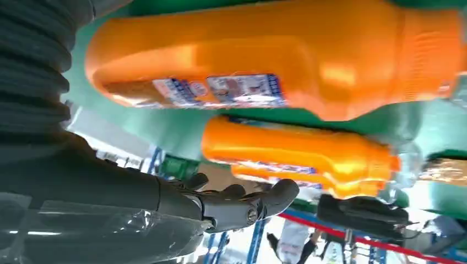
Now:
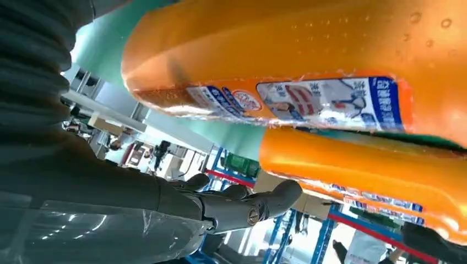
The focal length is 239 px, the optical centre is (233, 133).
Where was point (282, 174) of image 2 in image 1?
[221, 159]
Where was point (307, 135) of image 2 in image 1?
[240, 125]
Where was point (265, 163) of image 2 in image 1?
[208, 151]
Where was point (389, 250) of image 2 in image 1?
[312, 234]
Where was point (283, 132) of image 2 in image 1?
[222, 124]
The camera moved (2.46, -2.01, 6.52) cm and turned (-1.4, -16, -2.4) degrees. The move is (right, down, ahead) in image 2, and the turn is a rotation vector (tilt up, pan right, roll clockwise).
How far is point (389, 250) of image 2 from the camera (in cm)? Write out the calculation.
Match in image 1: (312, 234)
Lens distortion: small
With the camera's turn undone = (312, 234) rotated by (1.4, 16, 2.4) degrees = (389, 246)
Parallax in y = 246 − 250 = -4 px, too small to triangulate
Estimated depth ≈ 236.5 cm
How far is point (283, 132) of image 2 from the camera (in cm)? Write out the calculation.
Match in image 1: (222, 124)
Lens distortion: small
With the camera's turn undone = (222, 124) rotated by (1.4, 16, 2.4) degrees = (290, 119)
Parallax in y = 119 − 132 = -13 px
Pixels from centre = 119 − 133 = -14 px
Depth = (focal length × move down − pixels from centre × move ahead) / parallax = (239 × (-2.01) − (-14) × 6.52) / (-13) = (-480.39 − (-91.28)) / (-13) = -389.11 / (-13) = 29.9 cm
